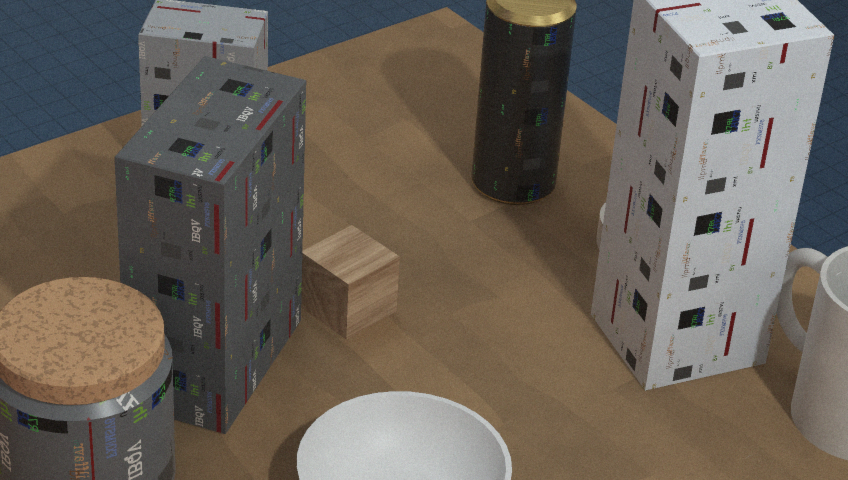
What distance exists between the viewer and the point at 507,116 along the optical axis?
45.46 inches

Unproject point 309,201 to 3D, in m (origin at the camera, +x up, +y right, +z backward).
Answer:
(0.024, -0.070, -1.187)

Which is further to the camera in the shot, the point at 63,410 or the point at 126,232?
the point at 126,232

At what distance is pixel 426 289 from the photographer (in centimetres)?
112.3

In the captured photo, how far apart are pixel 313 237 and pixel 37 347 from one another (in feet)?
0.918

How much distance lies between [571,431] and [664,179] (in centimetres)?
14.5

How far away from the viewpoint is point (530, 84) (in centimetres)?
113.9

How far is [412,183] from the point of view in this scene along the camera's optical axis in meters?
1.209

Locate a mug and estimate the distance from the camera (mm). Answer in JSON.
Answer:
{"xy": [820, 350], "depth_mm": 1005}

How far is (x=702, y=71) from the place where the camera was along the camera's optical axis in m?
0.940

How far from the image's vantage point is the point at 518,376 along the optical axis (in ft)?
3.494

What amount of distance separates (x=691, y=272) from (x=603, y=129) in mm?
268

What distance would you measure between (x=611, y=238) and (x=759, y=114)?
0.131 m

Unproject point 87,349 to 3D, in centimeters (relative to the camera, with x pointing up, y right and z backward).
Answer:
(-5.1, -15.8, -90.9)

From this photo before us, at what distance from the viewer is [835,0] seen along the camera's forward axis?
2.696m

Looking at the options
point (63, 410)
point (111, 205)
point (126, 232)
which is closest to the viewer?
point (63, 410)

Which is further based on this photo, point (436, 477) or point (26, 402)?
point (436, 477)

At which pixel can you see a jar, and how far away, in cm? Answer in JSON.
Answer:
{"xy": [85, 384], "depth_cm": 89.1}

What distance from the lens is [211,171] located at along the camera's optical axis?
3.037ft
